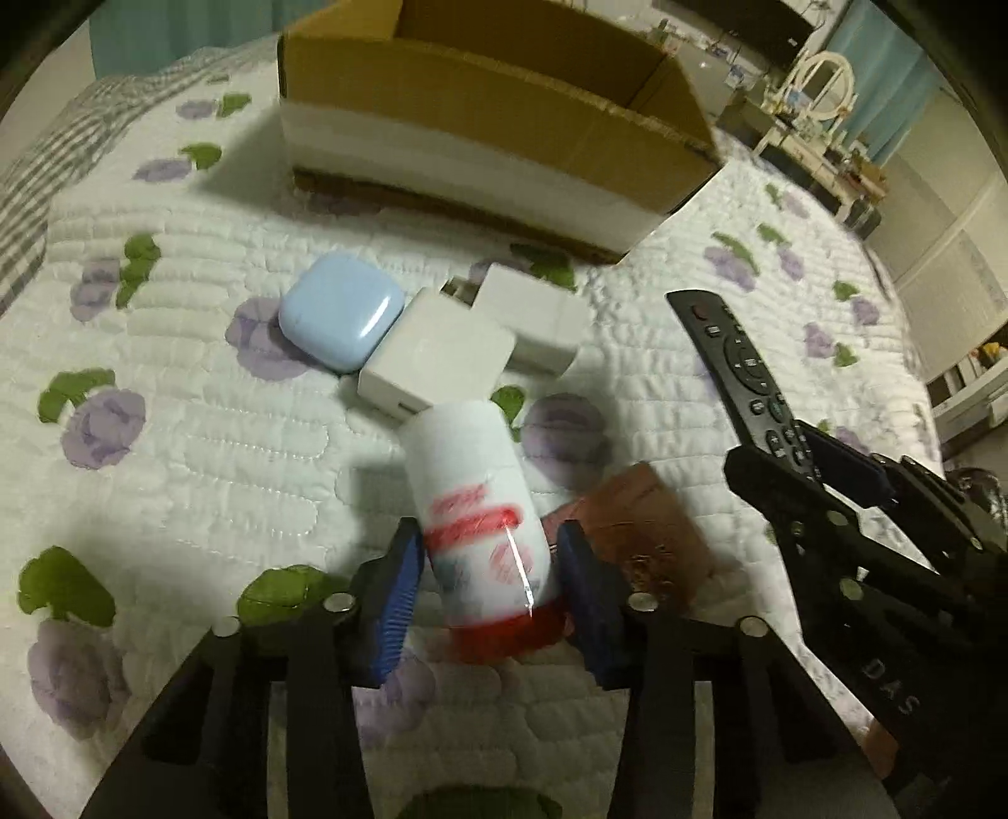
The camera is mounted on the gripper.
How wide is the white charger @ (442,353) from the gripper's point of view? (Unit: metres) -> 0.048 m wide.
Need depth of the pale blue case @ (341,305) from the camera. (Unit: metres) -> About 0.147 m from the camera.
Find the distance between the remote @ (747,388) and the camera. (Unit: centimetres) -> 11.9 cm.
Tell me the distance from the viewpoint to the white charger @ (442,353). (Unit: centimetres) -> About 14.9 cm.
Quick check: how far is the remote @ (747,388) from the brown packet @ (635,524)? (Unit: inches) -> I get 2.9 in.
